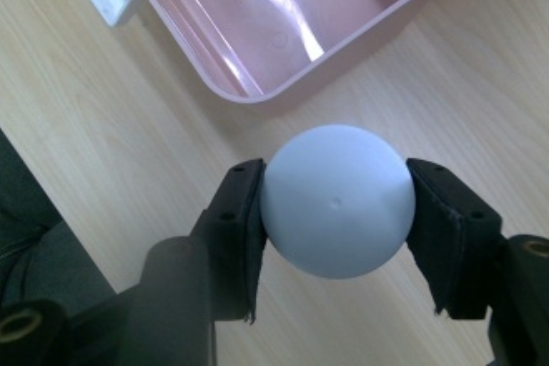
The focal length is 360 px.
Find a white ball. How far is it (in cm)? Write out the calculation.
Pixel: (338, 195)
Opposite edges: (262, 201), (415, 201)
Apparent size = 415 - 262 = 153 px
Physical size ~ 3.7 cm
Depth = focal length * physical size / apparent size = 360 * 3.7 / 153 = 8.7 cm
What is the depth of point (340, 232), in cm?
8.2
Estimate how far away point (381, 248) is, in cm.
8.3
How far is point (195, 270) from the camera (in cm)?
6.2
